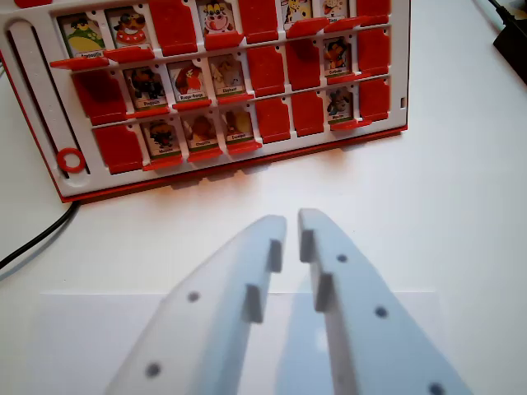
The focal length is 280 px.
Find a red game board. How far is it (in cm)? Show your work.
Location: (272, 115)
Edges: (19, 100), (406, 100)
Span in the image = 406 - 19 = 387 px
Actual span ~ 30.9 cm
Distance from the camera = focal length * actual span / span in the image = 280 * 30.9 / 387 = 22.4 cm
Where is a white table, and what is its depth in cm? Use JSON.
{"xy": [444, 164], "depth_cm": 26.3}
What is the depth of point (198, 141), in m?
0.240
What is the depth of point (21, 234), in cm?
22.4
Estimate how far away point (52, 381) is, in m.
0.181
